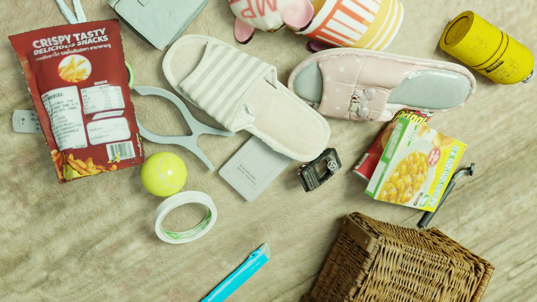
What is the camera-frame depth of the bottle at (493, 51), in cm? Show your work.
Edge pixels: (447, 24), (533, 77)
Actual size across the line of sight ≈ 16.8 cm
Size in the image = √((533 − 447)² + (77 − 24)²) = 101 px
Focal length ≈ 380 px
Distance from the camera = focal length × actual size / size in the image = 380 × 16.8 / 101 = 63.2 cm
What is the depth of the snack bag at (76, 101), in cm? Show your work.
Edge pixels: (62, 24), (98, 173)
Actual size across the line of sight ≈ 20.4 cm
Size in the image = √((98 − 62)² + (173 − 24)²) = 153 px
Distance from the camera = focal length × actual size / size in the image = 380 × 20.4 / 153 = 50.7 cm
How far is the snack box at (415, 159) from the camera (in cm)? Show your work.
Edge pixels: (433, 129), (398, 204)
Actual size across the line of sight ≈ 13.6 cm
Size in the image = √((433 − 398)² + (204 − 129)²) = 83 px
Distance from the camera = focal length × actual size / size in the image = 380 × 13.6 / 83 = 62.3 cm
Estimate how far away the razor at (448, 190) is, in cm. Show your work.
Edge pixels: (474, 163), (417, 226)
Actual size across the line of sight ≈ 15.3 cm
Size in the image = √((474 − 417)² + (226 − 163)²) = 85 px
Distance from the camera = focal length × actual size / size in the image = 380 × 15.3 / 85 = 68.4 cm
